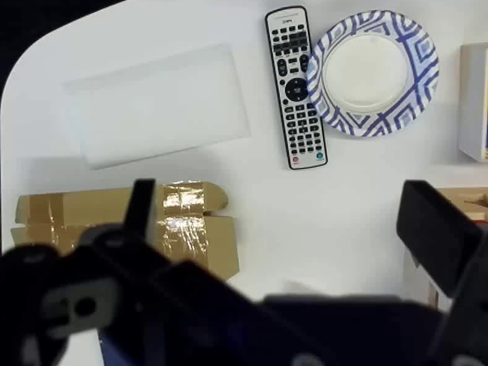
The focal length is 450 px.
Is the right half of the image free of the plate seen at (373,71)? No
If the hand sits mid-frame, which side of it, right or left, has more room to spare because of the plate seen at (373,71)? Left
